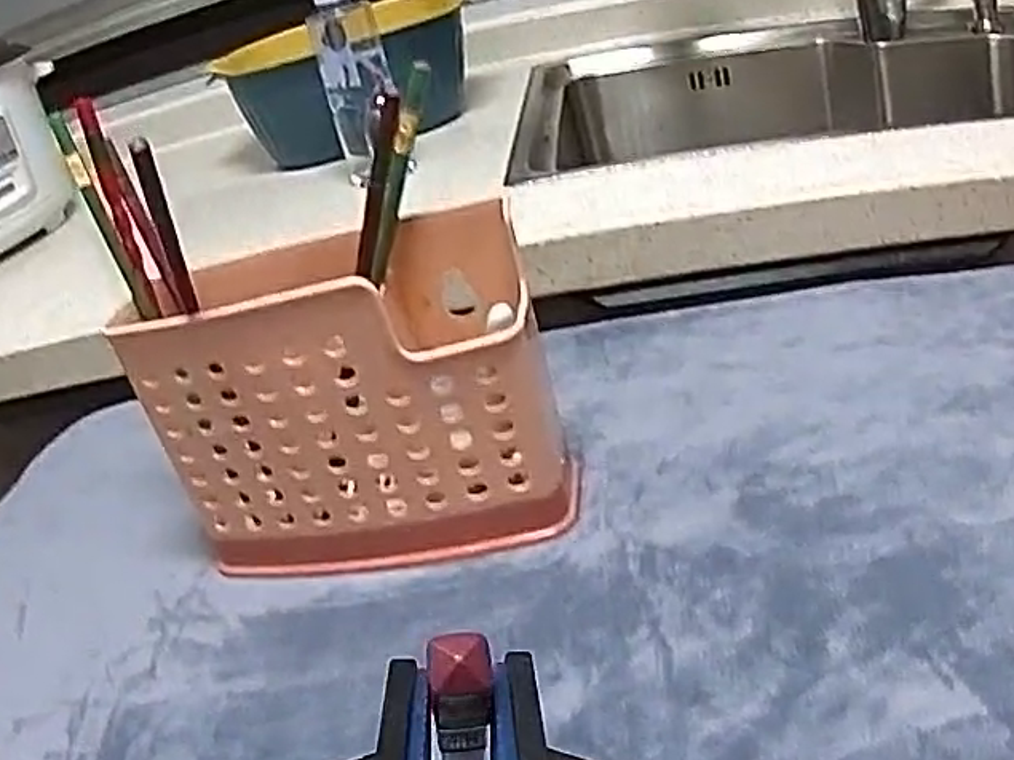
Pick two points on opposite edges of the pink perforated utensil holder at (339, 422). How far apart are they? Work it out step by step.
Real span ≈ 15.5 cm
Edges: (300, 244), (383, 568)
Span in pixels = √((383 − 300)² + (568 − 244)²) = 334 px
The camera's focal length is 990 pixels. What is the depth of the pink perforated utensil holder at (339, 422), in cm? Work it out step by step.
Depth = focal length × real span / span in pixels = 990 × 15.5 / 334 = 45.9 cm
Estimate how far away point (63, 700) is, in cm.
43.0
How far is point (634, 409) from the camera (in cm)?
51.8
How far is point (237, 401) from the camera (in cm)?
42.4
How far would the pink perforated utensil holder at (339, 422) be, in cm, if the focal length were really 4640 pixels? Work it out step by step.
Depth = focal length × real span / span in pixels = 4640 × 15.5 / 334 = 215.3 cm
